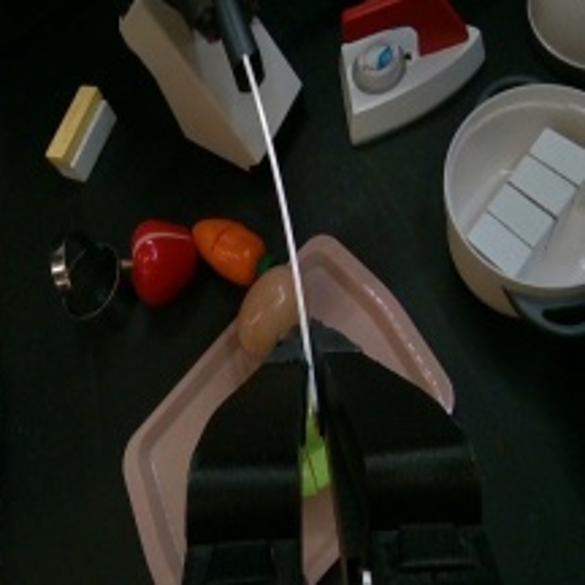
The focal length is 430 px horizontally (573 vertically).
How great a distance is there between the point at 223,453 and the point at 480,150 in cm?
29.2

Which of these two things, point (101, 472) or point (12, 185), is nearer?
point (101, 472)

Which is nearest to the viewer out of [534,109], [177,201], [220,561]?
[220,561]

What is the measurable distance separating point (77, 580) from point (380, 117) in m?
0.350

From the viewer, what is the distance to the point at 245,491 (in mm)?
71

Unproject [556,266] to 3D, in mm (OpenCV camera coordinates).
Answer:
(168, -12, 270)

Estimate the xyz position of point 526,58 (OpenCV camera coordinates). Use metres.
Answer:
(0.195, -0.146, 0.350)

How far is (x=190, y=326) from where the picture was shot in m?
0.348

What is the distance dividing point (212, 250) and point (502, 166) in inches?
8.73

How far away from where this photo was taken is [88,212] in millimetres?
434

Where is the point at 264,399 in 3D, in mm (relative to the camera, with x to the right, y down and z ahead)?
(-6, 17, 91)

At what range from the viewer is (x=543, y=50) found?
0.332 meters

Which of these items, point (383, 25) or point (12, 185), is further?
point (12, 185)

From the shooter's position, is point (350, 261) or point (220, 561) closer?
point (220, 561)

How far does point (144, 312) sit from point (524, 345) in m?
0.292

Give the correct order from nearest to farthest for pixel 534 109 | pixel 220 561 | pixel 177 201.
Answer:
pixel 220 561 < pixel 534 109 < pixel 177 201

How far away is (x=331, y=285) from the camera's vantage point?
1.068 ft

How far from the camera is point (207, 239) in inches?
13.41

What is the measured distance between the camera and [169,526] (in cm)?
29.6

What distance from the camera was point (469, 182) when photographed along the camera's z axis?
0.308 m

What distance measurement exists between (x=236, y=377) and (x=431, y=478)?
0.258m

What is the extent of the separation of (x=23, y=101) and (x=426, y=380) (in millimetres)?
572

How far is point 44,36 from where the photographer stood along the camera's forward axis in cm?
60.2
